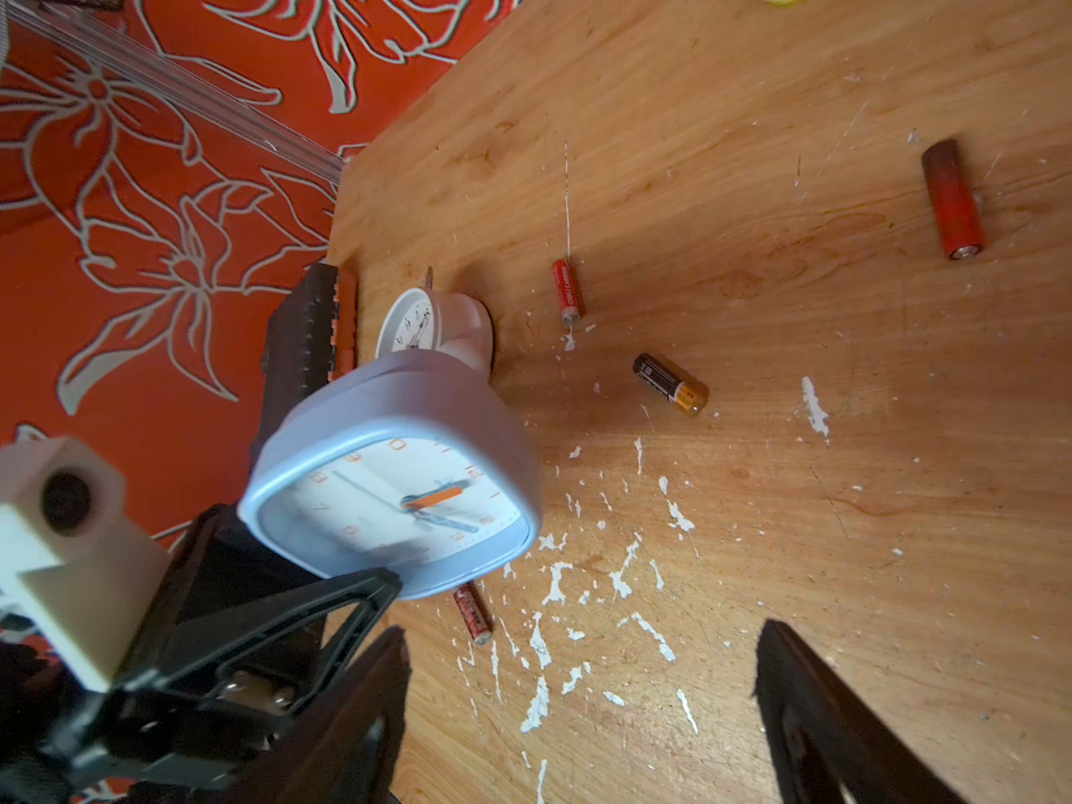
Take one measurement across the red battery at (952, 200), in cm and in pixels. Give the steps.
True size ≈ 5.0 cm
Endpoints: (938, 142), (966, 257)
Size in the image = √((966 - 938)² + (257 - 142)²) = 118 px
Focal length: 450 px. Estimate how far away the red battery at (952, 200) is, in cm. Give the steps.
Distance = focal length · true size / size in the image = 450 · 5.0 / 118 = 19.1 cm
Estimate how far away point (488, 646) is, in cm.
33.2
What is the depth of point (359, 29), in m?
0.56
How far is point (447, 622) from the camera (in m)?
0.37
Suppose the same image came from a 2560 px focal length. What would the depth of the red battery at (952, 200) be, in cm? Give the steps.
Distance = focal length · true size / size in the image = 2560 · 5.0 / 118 = 108.5 cm
